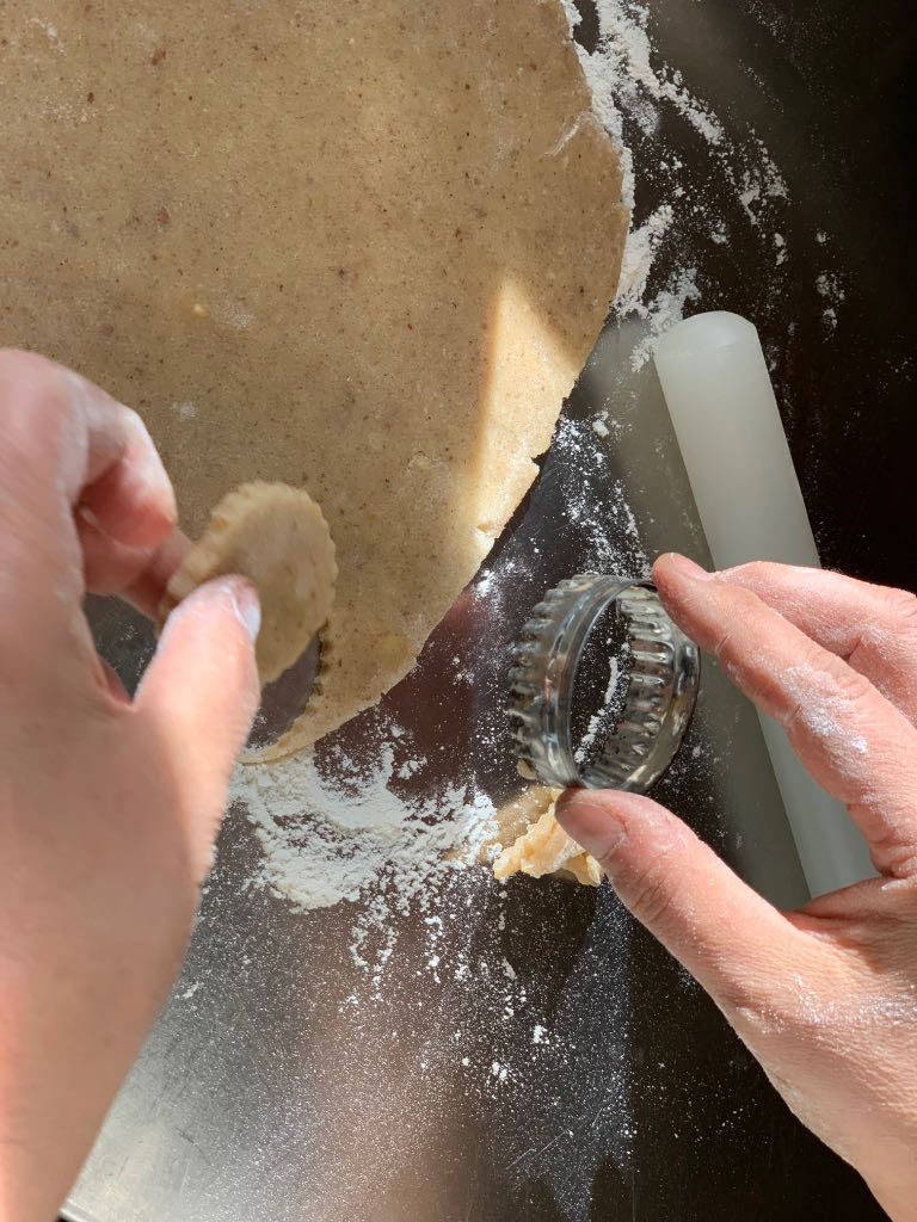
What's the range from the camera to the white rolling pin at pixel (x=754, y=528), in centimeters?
33.4 centimeters

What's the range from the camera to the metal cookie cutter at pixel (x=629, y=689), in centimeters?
33.9 centimeters

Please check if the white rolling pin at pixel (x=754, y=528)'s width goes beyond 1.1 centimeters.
yes

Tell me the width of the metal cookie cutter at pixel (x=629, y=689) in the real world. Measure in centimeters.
5.4 centimeters

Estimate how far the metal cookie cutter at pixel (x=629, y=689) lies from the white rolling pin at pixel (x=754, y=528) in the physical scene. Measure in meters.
0.052 meters

